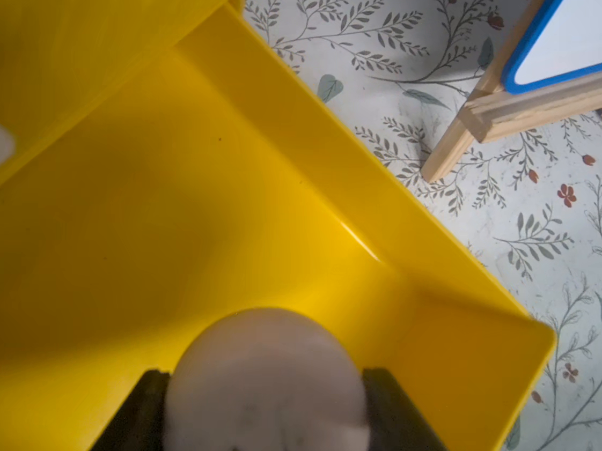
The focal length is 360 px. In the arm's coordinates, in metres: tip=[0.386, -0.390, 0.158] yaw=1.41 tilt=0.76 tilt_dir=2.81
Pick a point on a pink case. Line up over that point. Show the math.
Pink case: at (264, 425)
Spot straight below the gripper: (261, 387)
Offset right in the image ≈ -0.004 m
Offset up in the image ≈ -0.002 m
Image right, in the arm's axes = (cos(yaw), sin(yaw)) = (cos(1.41), sin(1.41)) = (0.160, 0.987)
Image up, in the arm's axes = (-sin(yaw), cos(yaw)) = (-0.987, 0.160)
Move = offset right × image right + offset up × image up = -0.004 × (0.160, 0.987) + (-0.002) × (-0.987, 0.160) = (0.001, -0.004) m
New position = tip + move = (0.386, -0.390) + (0.001, -0.004) = (0.387, -0.394) m
Length of the move = √(0.001² + (-0.004)²) = 0.004 m
Lined up before the move (within 0.02 m)? 0.004 < 0.02, so yes
